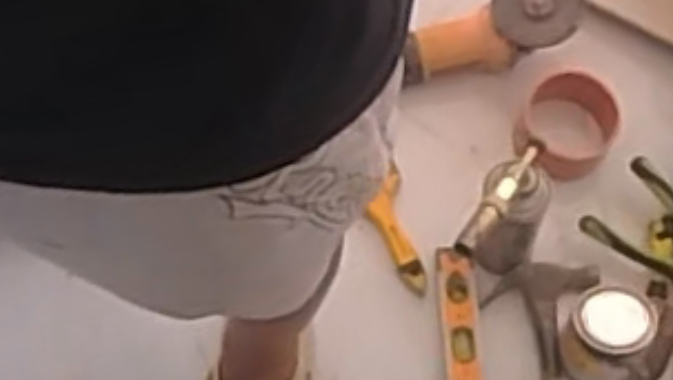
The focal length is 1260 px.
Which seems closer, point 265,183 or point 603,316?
point 265,183

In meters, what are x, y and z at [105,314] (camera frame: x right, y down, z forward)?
(-0.249, 0.134, 1.359)

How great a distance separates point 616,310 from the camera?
120.9cm

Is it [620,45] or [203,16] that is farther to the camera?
[620,45]

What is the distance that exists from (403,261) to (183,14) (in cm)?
87.3

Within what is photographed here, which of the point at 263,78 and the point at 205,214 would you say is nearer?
the point at 263,78

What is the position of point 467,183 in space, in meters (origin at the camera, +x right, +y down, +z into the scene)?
(0.145, -0.007, 1.397)

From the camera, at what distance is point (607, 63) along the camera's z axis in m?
1.460

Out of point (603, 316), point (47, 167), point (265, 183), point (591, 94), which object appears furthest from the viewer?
point (591, 94)

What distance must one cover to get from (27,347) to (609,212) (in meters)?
0.653

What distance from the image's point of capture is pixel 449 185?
1.381m

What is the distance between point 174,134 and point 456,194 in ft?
2.994

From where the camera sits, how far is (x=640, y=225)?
1.385 m

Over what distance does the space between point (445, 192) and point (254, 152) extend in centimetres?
90.0

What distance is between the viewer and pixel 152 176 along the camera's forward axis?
1.597 feet

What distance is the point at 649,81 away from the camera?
4.757 feet

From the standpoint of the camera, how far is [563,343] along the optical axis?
1277mm

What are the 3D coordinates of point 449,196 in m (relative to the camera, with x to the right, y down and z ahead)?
(0.124, 0.007, 1.377)

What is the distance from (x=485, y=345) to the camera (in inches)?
51.46

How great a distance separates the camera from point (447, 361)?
1300 mm

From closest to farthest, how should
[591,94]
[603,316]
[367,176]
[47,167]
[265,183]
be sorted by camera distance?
1. [47,167]
2. [265,183]
3. [367,176]
4. [603,316]
5. [591,94]

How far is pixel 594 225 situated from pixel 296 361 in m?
0.349

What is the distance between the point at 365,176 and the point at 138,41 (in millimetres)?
161
